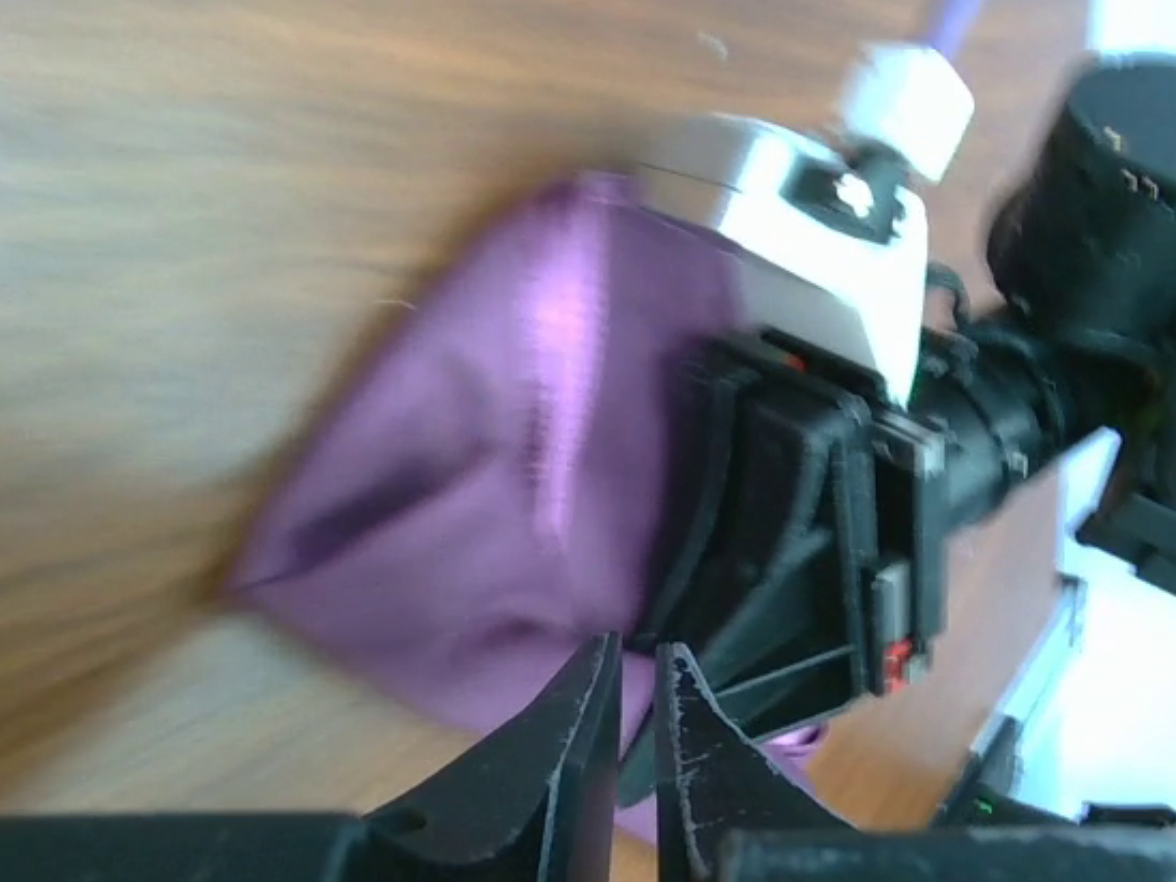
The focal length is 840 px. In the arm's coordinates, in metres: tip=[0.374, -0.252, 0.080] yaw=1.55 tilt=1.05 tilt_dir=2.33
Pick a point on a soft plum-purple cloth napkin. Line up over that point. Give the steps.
Soft plum-purple cloth napkin: pixel (462, 524)
Going straight down, the gripper lands at: (410, 592)
Error right in the image: about 0.015 m
Error up in the image: about 0.013 m
Image right, in the arm's axes = (cos(yaw), sin(yaw)) = (cos(1.55), sin(1.55)) = (0.021, 1.000)
Image up, in the arm's axes = (-sin(yaw), cos(yaw)) = (-1.000, 0.021)
Move = error right * image right + error up * image up = 0.015 * (0.021, 1.000) + 0.013 * (-1.000, 0.021) = (-0.013, 0.015) m
New position = tip + move = (0.374, -0.252) + (-0.013, 0.015) = (0.361, -0.237) m
Length of the move = sqrt((-0.013)^2 + 0.015^2) = 0.01985 m
Lined up to begin with (within 0.02 m)? 0.01985 < 0.02, so yes
